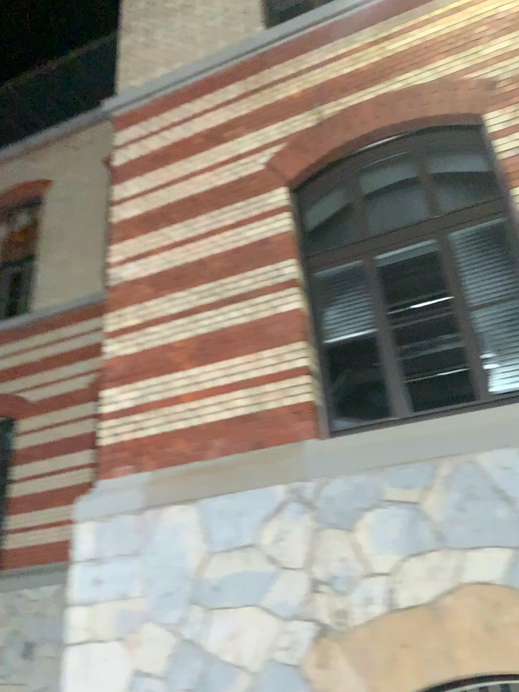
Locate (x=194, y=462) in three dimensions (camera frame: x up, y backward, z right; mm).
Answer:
(-943, -4414, -487)

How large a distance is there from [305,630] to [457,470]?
4.39ft

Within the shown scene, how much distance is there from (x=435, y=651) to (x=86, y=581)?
2.50 m

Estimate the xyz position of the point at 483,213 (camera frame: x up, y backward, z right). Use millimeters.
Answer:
(987, -4555, 1778)

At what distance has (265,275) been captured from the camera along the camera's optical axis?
16.1 ft

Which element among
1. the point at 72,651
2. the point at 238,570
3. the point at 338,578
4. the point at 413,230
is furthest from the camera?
the point at 413,230

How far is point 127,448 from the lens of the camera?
4.76 meters

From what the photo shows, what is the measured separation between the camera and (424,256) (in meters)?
4.63

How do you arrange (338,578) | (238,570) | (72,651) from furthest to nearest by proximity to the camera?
(72,651) → (238,570) → (338,578)

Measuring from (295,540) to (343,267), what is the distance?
7.42 ft

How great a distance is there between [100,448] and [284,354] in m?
1.78

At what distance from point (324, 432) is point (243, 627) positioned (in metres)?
1.39

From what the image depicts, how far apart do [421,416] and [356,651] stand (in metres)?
1.58

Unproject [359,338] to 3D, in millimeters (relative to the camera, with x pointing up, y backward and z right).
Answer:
(7, -4566, 800)

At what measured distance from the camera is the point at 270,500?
3934 mm

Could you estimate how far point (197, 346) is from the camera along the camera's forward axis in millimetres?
4883

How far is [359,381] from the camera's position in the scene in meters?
4.46

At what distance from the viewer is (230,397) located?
4.55 meters

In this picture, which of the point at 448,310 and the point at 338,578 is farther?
the point at 448,310

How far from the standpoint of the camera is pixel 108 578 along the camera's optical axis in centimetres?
421

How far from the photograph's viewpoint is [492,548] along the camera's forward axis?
327cm

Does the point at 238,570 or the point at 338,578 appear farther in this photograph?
the point at 238,570
